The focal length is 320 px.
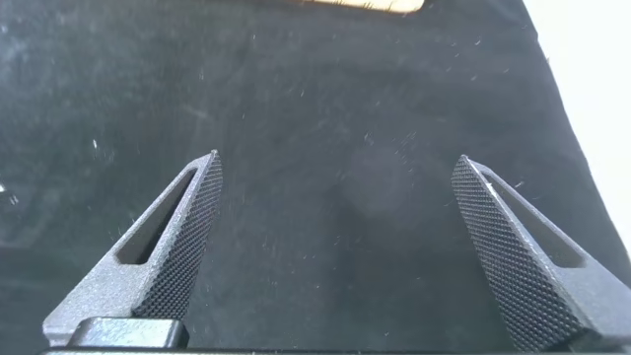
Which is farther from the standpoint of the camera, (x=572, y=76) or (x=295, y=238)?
(x=572, y=76)

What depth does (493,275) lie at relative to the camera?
0.336 ft

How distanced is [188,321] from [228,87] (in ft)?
0.655

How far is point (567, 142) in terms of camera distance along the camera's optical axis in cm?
29.6

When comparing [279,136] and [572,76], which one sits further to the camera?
[572,76]

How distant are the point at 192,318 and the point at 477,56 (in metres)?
0.367

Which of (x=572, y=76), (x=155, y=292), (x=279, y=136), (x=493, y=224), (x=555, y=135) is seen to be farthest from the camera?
(x=572, y=76)

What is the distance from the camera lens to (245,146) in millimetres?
268

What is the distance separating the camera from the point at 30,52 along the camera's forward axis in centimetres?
29.6

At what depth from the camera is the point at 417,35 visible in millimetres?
354

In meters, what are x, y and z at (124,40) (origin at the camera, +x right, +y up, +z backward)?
(-0.186, 0.138, -0.313)

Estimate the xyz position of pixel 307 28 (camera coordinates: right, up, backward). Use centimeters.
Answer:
(-0.7, 16.5, -34.4)

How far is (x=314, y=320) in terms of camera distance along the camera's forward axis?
0.684ft

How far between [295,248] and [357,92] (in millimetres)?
163

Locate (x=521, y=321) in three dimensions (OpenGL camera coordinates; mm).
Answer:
(57, -39, -88)

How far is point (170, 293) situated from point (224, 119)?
8.43 inches

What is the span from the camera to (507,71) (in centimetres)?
33.7

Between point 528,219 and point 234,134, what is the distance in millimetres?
227

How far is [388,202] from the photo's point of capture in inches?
9.99

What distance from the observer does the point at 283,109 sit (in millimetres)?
289

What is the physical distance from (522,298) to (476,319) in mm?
153

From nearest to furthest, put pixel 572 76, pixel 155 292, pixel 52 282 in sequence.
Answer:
pixel 155 292
pixel 52 282
pixel 572 76
